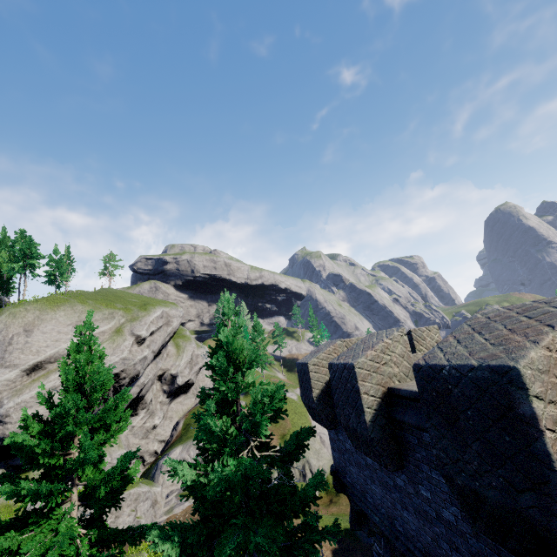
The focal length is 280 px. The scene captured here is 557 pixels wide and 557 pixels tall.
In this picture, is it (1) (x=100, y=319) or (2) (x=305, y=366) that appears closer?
(2) (x=305, y=366)

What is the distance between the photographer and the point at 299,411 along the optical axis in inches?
2002

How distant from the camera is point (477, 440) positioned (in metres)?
2.62

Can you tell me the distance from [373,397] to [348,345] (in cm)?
606

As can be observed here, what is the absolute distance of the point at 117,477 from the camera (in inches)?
364

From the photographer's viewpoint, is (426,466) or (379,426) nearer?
(426,466)

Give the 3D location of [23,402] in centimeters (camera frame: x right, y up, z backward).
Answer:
(-2461, -1195, -2683)

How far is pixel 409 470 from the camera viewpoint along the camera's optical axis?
14.9 feet

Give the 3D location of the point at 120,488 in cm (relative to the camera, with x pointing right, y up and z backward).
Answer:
(-574, -764, -1012)

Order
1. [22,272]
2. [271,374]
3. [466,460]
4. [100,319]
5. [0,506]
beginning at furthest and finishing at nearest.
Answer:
[271,374] > [22,272] > [100,319] > [0,506] > [466,460]

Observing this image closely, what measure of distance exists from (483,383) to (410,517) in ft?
12.3

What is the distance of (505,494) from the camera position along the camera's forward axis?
2.39m

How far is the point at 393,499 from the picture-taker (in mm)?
5098

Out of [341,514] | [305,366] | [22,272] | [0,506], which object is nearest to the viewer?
[305,366]

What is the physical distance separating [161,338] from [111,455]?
50.4 feet

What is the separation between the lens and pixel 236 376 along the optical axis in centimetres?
798

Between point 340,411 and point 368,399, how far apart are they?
113 cm

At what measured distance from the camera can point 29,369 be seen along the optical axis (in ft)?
94.6

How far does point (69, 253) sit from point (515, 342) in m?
72.5

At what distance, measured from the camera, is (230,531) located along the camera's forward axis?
6.03 metres

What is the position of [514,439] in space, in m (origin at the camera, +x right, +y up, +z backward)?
(1.93, -1.32, -2.27)

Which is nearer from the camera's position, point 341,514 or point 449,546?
point 449,546

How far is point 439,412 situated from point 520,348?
113 centimetres
